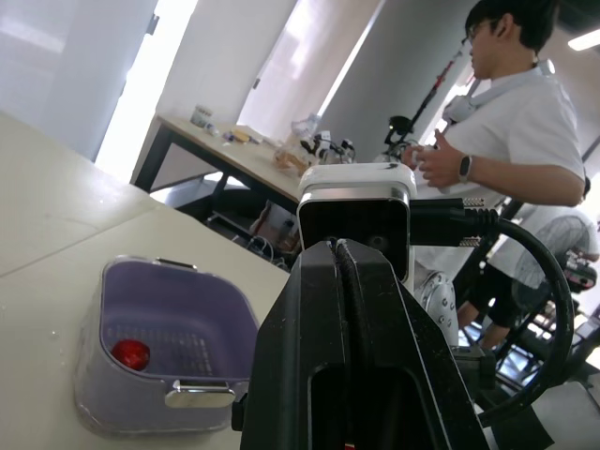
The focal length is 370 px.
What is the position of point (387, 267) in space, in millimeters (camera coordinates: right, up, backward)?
(17, -9, -74)

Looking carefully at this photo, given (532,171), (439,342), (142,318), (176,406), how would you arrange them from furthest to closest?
(532,171)
(142,318)
(176,406)
(439,342)

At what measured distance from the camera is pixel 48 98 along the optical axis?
958 millimetres

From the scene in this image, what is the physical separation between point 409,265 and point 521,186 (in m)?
0.844

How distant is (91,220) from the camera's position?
519 millimetres

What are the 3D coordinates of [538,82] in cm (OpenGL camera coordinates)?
(58.6, 34.9, -90.0)

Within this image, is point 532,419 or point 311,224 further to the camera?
point 532,419

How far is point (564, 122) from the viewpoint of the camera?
863 mm

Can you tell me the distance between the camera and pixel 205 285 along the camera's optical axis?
16.01 inches

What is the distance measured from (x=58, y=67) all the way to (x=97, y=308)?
939mm

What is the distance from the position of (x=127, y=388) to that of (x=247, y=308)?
147mm

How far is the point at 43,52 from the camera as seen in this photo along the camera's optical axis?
0.879 metres

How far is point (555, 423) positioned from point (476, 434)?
1.086 ft

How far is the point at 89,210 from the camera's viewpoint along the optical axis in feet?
1.767

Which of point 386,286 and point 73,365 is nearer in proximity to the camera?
point 386,286

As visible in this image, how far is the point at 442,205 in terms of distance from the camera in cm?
14.3

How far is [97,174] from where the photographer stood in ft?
2.155

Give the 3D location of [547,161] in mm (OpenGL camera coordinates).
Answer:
(579, 147, -858)

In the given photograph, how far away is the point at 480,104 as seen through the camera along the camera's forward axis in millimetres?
968

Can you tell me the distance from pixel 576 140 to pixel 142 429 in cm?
102.4

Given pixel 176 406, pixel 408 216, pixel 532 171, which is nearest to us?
pixel 408 216

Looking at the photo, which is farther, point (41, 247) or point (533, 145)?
point (533, 145)

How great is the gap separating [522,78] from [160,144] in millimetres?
1132
